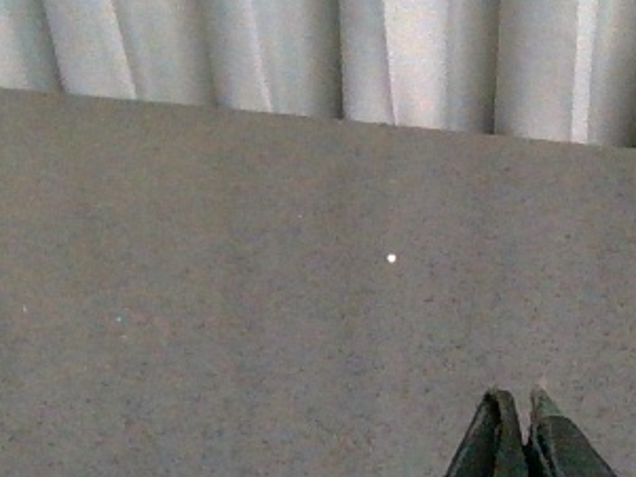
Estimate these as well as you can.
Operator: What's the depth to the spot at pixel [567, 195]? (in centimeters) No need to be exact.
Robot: 64 centimeters.
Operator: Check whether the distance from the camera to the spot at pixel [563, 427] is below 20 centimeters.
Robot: Yes.
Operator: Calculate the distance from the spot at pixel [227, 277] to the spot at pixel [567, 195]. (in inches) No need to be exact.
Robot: 11 inches.
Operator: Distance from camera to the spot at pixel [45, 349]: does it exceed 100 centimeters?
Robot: No.
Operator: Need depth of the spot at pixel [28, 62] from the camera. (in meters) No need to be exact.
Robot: 0.86 meters.
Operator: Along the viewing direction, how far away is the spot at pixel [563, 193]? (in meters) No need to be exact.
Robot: 0.64 meters.
